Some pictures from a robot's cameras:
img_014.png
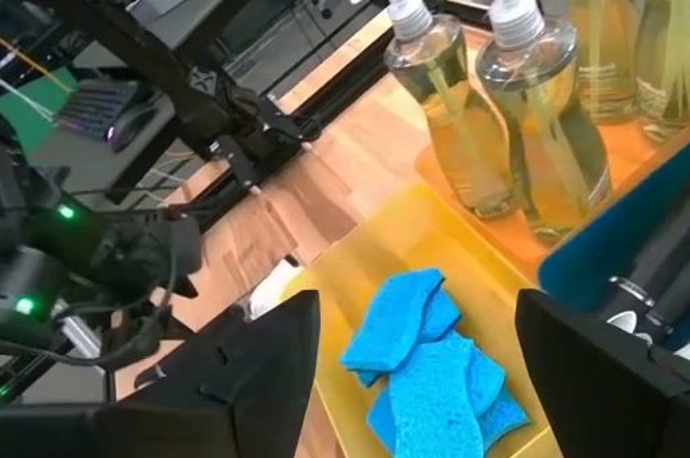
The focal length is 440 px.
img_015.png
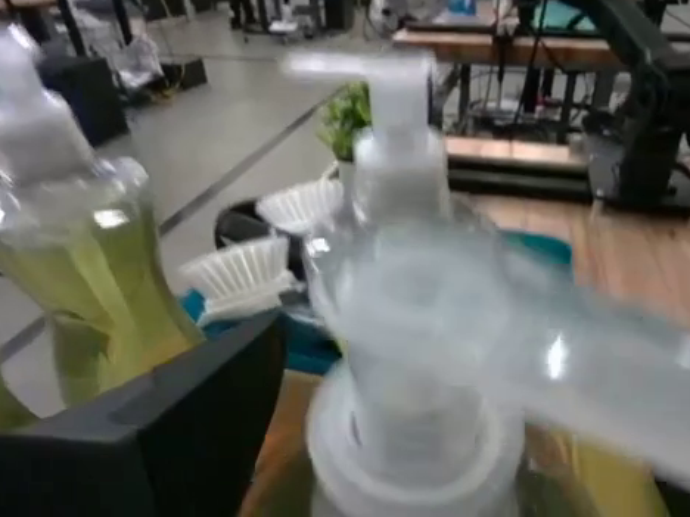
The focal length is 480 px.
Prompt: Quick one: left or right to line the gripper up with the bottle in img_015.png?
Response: left

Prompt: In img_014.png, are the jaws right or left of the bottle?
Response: left

